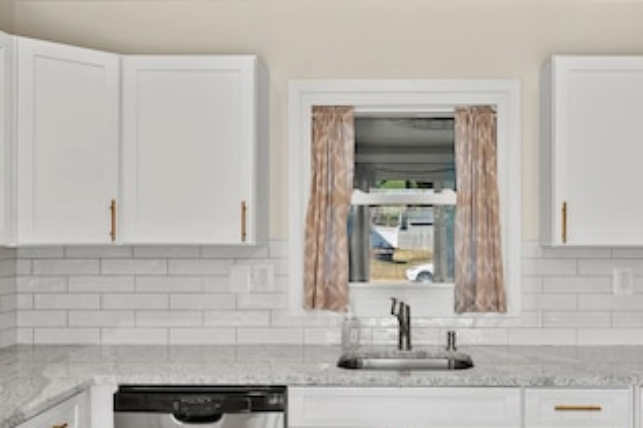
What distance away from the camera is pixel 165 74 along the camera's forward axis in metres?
3.10

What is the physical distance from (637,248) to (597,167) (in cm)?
52

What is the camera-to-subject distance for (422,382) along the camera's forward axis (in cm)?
262

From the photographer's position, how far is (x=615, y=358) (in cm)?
285

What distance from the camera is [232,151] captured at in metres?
3.06

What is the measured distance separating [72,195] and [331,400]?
1365 millimetres

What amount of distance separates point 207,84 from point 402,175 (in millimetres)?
1001

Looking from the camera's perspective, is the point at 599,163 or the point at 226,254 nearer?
the point at 599,163

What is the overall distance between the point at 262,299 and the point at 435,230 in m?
0.89

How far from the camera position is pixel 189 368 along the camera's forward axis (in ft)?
9.11

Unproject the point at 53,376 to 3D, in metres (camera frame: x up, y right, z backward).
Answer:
(-0.61, -0.98, -2.73)

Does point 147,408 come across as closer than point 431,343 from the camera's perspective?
Yes

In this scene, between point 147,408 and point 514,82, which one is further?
point 514,82

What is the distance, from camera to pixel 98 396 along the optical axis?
9.02 feet

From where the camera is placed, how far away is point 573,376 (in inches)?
101

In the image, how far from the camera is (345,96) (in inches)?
131

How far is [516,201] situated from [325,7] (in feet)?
4.21

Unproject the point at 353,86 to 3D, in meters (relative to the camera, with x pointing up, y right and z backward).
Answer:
(0.60, 0.16, -3.30)

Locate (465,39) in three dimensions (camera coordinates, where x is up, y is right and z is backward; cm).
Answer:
(82, 68, -325)

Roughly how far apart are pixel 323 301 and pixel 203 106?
1033 mm

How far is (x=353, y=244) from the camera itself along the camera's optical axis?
11.2 ft
